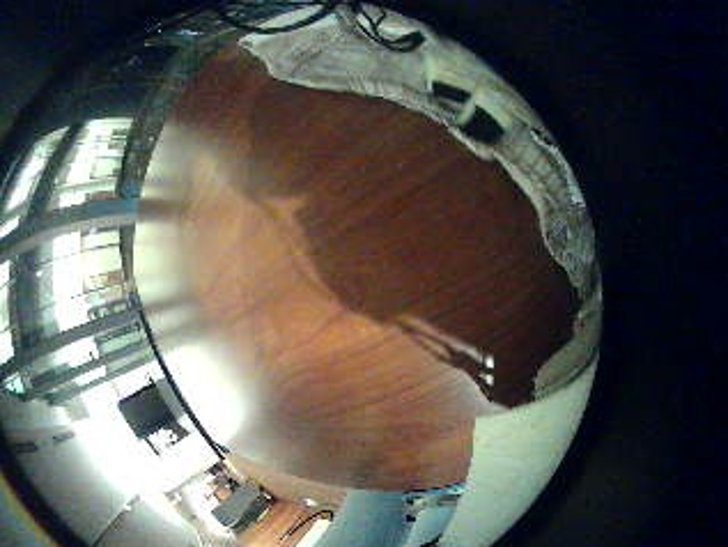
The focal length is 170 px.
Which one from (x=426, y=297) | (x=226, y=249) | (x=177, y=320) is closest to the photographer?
(x=426, y=297)

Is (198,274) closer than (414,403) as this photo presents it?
No

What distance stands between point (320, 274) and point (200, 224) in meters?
0.121

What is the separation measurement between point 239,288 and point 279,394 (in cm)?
8.9

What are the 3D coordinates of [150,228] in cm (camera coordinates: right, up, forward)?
(-33.0, 10.1, 13.5)

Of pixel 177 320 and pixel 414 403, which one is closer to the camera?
pixel 414 403

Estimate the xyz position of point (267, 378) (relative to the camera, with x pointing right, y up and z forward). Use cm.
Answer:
(-6.9, -8.1, 10.1)

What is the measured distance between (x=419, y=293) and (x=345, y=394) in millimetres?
71

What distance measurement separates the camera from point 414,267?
2.95 inches

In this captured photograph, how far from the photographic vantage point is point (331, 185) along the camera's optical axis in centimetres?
7.8

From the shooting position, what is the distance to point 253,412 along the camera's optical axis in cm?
11.5

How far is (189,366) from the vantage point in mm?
145

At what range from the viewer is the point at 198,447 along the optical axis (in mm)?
1527

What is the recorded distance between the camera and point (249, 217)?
8.9 cm

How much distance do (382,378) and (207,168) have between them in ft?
0.648

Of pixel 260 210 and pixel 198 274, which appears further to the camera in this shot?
pixel 198 274

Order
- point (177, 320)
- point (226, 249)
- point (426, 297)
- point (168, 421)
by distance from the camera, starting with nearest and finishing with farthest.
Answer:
point (426, 297) < point (226, 249) < point (177, 320) < point (168, 421)

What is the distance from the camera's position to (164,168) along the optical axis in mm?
112

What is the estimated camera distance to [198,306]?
0.374 feet

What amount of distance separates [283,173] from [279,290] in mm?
67

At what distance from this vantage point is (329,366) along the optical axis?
0.289 ft

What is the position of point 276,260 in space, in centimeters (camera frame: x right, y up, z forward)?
(-4.8, 0.8, 8.8)

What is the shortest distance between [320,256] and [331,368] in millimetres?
63
